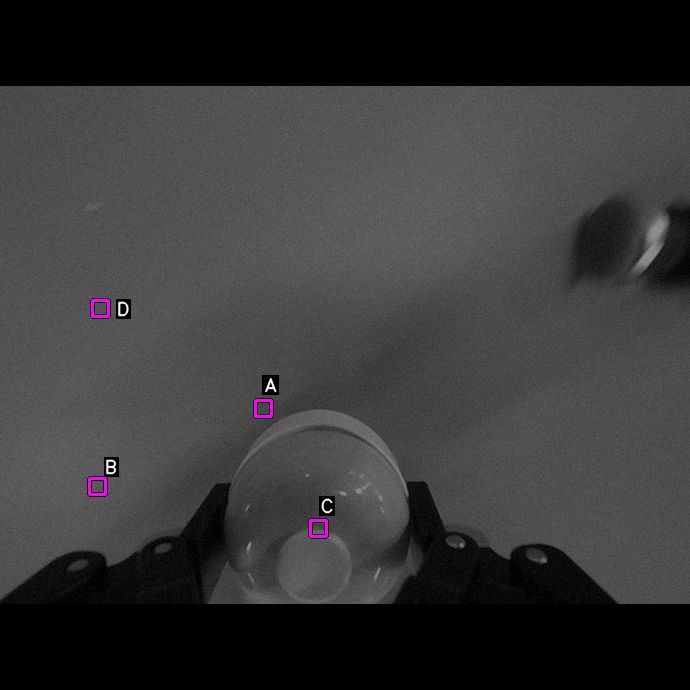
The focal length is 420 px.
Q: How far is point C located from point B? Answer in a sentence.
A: A straight line from point C to point B would be 0.180 m long.
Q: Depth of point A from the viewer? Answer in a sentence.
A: Seen from the camera, point A lies at a depth of 0.224 m.
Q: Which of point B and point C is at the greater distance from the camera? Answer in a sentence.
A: Of point B and point C, the more distant from the viewpoint is point B.
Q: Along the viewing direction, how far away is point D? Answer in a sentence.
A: The photo places point D at a depth of 0.217 m.
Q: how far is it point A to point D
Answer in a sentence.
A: Measured point to point, point A and point D are 0.100 m apart.
